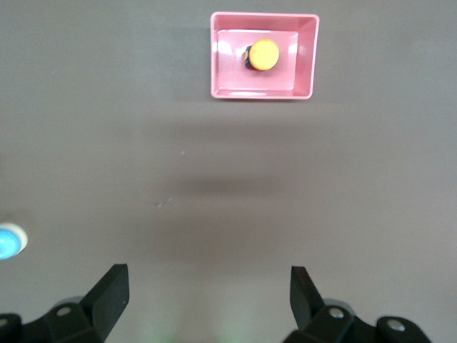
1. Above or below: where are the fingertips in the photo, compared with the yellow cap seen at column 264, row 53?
Below
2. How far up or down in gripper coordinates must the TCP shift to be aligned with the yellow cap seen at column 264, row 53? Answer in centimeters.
19.3 centimeters up
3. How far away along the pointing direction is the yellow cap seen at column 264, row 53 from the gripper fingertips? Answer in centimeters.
22.5 centimeters
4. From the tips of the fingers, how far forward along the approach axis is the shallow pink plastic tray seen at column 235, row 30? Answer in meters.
0.291 meters
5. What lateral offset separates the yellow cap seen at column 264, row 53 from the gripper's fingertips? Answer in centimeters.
5.8 centimeters right
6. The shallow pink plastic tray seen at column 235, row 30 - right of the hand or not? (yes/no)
Yes
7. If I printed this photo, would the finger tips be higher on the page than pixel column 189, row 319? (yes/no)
Yes
